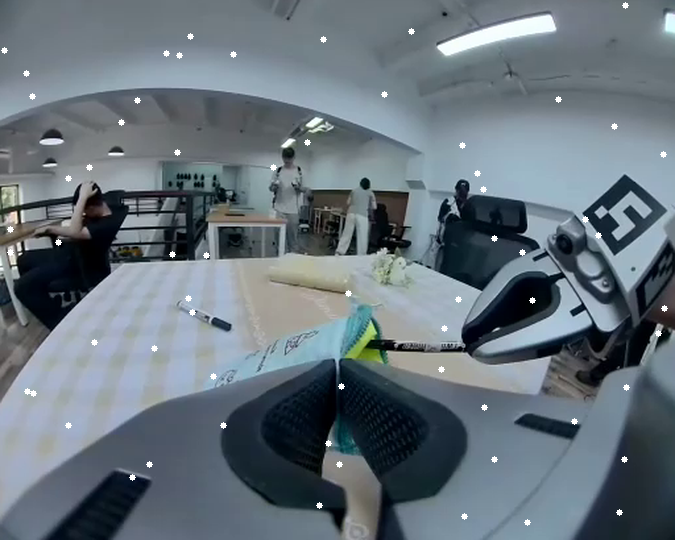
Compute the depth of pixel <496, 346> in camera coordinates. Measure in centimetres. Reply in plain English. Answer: From the viewpoint of this photo, pixel <496, 346> is 13 cm away.
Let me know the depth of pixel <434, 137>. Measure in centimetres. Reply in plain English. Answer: The distance between the lens and pixel <434, 137> is 308 cm.
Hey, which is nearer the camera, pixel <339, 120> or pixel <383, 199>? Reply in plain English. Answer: Checking pixel <339, 120> against pixel <383, 199>, the one with less depth is pixel <339, 120>.
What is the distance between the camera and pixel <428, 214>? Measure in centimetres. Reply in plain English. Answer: The z-distance from the camera to pixel <428, 214> is 346 cm.
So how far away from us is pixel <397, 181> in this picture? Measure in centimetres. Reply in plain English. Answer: The camera's distance to pixel <397, 181> comes out to 395 cm.
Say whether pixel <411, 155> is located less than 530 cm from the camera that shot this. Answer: Yes
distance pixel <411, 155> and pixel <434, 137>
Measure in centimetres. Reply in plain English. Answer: Going straight from pixel <411, 155> to pixel <434, 137> covers 55 cm.
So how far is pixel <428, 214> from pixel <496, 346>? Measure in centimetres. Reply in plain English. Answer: The distance of pixel <428, 214> from pixel <496, 346> is about 383 cm.
